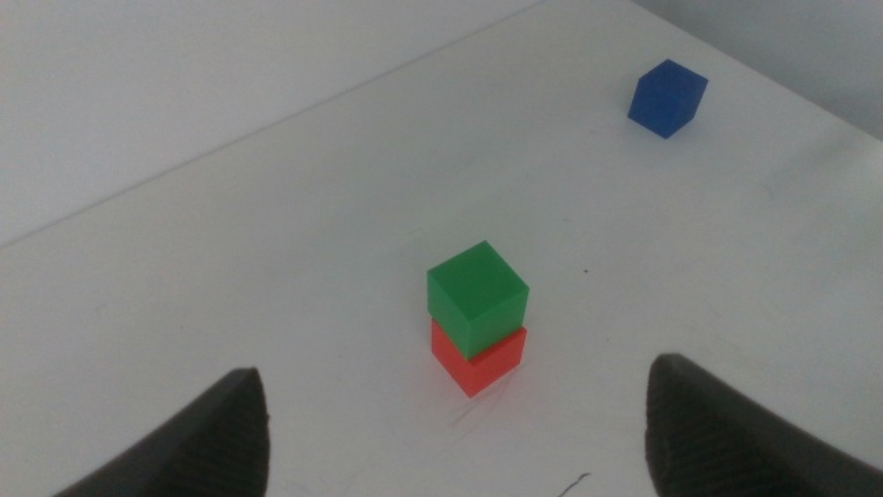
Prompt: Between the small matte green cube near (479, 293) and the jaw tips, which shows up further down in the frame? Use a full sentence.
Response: The jaw tips are further down in the frame.

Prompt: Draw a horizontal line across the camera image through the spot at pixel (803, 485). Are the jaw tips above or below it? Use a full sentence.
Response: In the camera image, the jaw tips are above the spot at pixel (803, 485).

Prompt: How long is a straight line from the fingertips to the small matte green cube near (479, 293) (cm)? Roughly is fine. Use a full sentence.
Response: Right now, the small matte green cube near (479, 293) is 29 cm from the gripper tips.

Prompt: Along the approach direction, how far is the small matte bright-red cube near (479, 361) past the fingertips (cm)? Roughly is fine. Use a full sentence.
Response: Measured along the approach axis, the fingertips are short of the small matte bright-red cube near (479, 361) by 28 cm.

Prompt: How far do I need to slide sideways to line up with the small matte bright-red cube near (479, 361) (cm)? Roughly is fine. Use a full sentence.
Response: For the fingers to line up with the small matte bright-red cube near (479, 361), the hand should shift 2 cm right.

